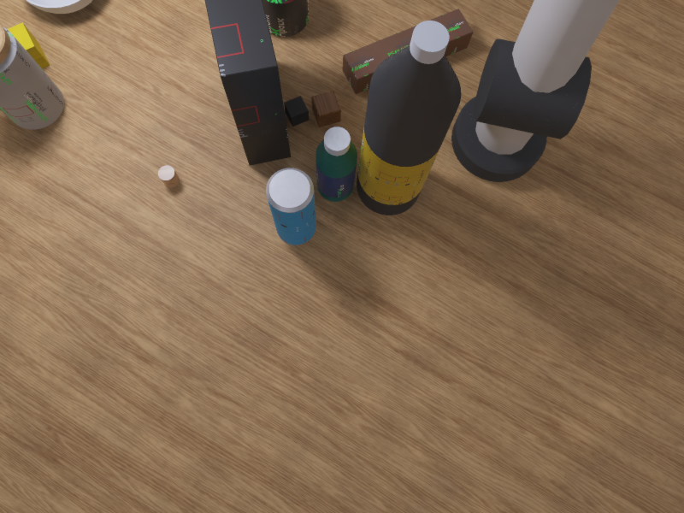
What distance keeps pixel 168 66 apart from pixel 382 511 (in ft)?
2.18

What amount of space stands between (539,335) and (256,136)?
1.443 feet

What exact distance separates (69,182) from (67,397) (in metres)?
0.28

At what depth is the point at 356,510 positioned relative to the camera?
2.055ft

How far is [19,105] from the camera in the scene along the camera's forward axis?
0.68 m

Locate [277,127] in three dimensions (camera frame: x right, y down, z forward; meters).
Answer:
(-0.079, -0.158, 0.657)

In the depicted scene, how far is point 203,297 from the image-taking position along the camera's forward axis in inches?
27.08

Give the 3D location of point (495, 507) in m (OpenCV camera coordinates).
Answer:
(0.181, 0.297, 0.632)

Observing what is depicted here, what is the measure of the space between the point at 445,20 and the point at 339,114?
0.687 ft

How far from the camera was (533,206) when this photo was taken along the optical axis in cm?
73.4

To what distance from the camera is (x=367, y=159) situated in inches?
23.99

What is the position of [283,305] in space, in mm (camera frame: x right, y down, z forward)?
(-75, 63, 688)

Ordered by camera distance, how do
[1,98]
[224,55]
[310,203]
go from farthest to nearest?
[1,98], [310,203], [224,55]

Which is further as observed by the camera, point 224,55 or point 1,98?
point 1,98

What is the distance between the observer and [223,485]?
2.066ft

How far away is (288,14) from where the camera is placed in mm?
742

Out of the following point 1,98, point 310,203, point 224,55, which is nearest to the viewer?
point 224,55

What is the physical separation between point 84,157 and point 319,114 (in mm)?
328

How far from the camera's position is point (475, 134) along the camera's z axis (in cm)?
72.1

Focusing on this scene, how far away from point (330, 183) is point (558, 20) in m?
0.30

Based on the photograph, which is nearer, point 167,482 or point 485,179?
point 167,482

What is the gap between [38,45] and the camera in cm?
76.5
